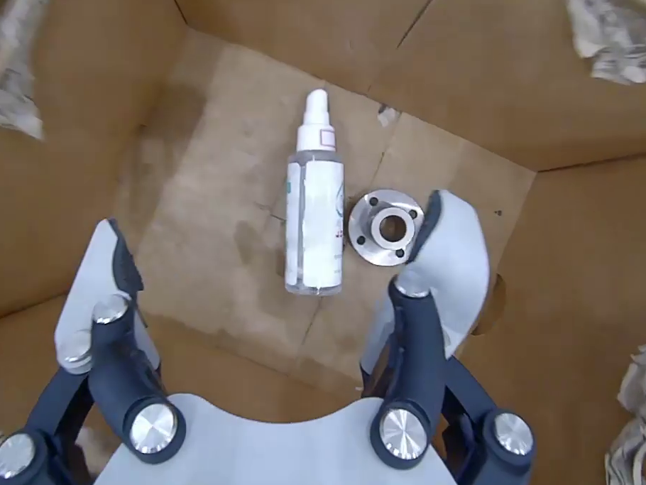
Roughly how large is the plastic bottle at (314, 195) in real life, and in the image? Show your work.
Real span ≈ 14.1 cm
Endpoints: (313, 294), (317, 89)
Apparent span = √((317 - 313)² + (294 - 89)²) = 205 px
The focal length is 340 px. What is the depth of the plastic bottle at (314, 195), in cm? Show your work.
Depth = focal length × real span / apparent span = 340 × 14.1 / 205 = 23.4 cm
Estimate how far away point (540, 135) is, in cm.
20.0
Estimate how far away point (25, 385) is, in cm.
15.1
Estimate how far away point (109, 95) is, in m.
0.193
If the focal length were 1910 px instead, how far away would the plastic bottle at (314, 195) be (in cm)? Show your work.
Depth = focal length × real span / apparent span = 1910 × 14.1 / 205 = 131.4 cm
